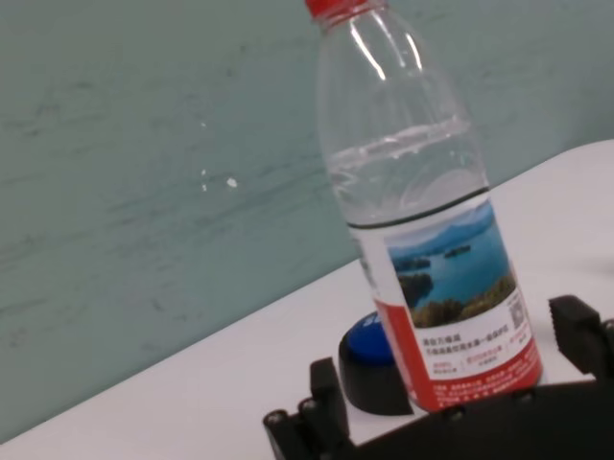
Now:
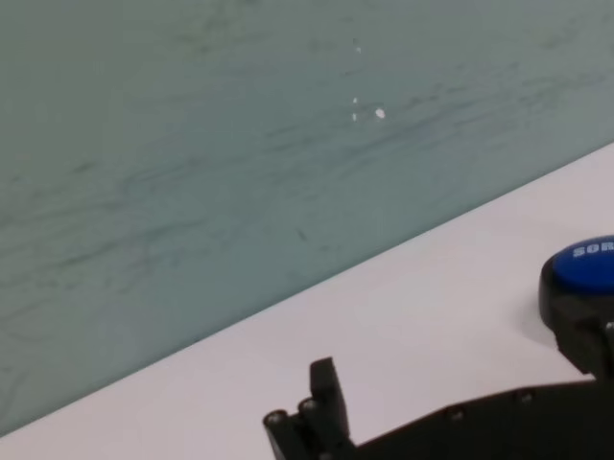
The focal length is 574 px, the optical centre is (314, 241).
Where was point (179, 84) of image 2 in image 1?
[10, 168]
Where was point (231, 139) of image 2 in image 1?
[70, 217]
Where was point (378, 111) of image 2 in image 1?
[230, 181]
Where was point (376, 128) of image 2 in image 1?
[229, 198]
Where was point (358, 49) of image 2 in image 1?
[202, 124]
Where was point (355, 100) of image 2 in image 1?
[204, 171]
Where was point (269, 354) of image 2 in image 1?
[98, 435]
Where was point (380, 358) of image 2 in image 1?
[193, 437]
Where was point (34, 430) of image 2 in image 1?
out of view
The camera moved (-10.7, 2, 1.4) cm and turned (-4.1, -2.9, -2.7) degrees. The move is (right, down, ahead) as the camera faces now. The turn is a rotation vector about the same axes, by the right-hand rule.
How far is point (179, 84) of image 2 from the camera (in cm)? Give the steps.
In image 1: (10, 168)
Lens distortion: small
Without the rotation = (10, 168) rotated by (4.1, 2.9, 2.7) degrees = (47, 115)
Parallax in x = 47 - 179 = -132 px
Pixels from centre = 47 - 314 = -267 px
Depth = (focal length * move right - pixels from centre * move ahead) / parallax = (574 * (-10.7) - (-267) * 1.4) / (-132) = (-6141.8 - (-373.8)) / (-132) = -5768 / (-132) = 43.7 cm
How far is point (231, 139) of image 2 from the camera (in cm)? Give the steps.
In image 1: (70, 217)
Lens distortion: small
Without the rotation = (70, 217) rotated by (4.1, 2.9, 2.7) degrees = (105, 166)
Parallax in x = 105 - 231 = -126 px
Pixels from centre = 105 - 314 = -209 px
Depth = (focal length * move right - pixels from centre * move ahead) / parallax = (574 * (-10.7) - (-209) * 1.4) / (-126) = (-6141.8 - (-292.6)) / (-126) = -5849.2 / (-126) = 46.4 cm
